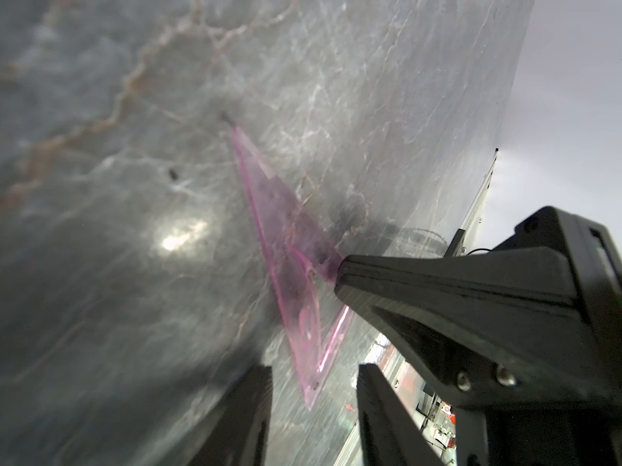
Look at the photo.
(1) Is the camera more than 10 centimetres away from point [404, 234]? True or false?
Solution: True
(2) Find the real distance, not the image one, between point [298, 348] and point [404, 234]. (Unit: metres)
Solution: 0.11 metres
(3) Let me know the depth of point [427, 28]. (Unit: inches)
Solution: 5 inches
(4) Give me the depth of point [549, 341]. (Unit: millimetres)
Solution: 73 millimetres
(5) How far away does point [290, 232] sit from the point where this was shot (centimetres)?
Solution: 9 centimetres
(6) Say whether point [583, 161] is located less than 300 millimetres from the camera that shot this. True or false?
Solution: False
